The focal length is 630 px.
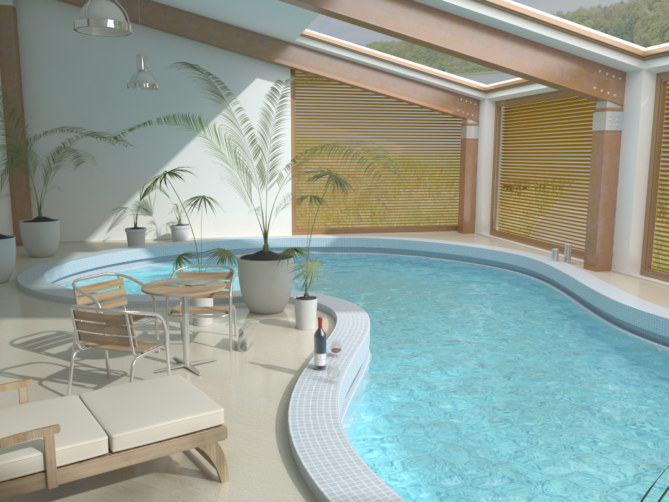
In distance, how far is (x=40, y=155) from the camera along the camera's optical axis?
42.0ft

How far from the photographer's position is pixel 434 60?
19.9m

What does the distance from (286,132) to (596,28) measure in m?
9.81

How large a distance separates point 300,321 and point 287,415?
2.37 metres

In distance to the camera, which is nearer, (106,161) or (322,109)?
(106,161)

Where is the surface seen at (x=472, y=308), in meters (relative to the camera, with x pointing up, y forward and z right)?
(-0.79, 8.64, 1.89)

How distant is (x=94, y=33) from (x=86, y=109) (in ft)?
24.9

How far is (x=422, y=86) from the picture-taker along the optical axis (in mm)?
14055

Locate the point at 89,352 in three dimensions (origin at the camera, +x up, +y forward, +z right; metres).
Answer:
(-0.94, 5.83, -2.28)

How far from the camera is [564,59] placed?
9.34 meters

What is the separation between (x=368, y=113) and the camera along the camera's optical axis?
48.1 feet

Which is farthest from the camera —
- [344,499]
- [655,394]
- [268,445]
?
[655,394]

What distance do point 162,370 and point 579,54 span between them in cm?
750

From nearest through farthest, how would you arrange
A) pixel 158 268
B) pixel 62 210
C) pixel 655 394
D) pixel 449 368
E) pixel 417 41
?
pixel 655 394 → pixel 449 368 → pixel 417 41 → pixel 158 268 → pixel 62 210

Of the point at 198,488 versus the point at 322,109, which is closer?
the point at 198,488

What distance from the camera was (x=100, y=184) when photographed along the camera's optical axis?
1315 cm

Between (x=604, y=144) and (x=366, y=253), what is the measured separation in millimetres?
5383

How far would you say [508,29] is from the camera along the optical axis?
894 cm

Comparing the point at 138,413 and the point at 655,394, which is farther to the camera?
the point at 655,394

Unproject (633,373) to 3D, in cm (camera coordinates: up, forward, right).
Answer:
(-118, 609, 289)

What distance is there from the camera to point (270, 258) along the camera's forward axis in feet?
23.4

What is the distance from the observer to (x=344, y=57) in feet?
44.0

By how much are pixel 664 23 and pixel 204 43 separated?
457 inches
